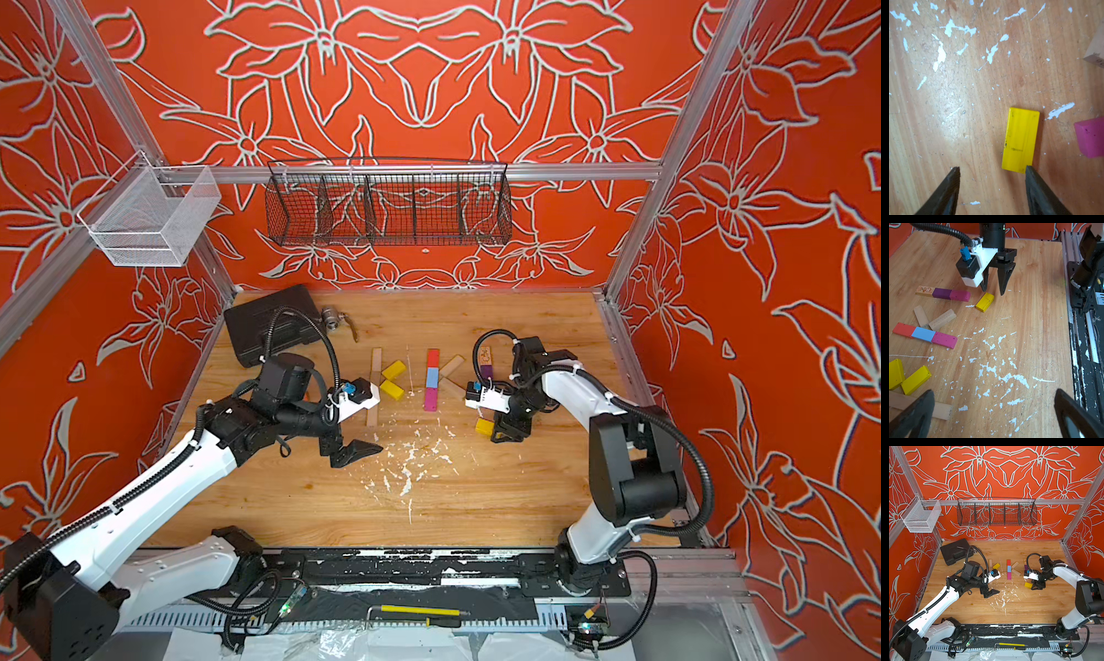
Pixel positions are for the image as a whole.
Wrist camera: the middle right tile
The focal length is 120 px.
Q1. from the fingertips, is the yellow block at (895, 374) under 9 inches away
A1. no

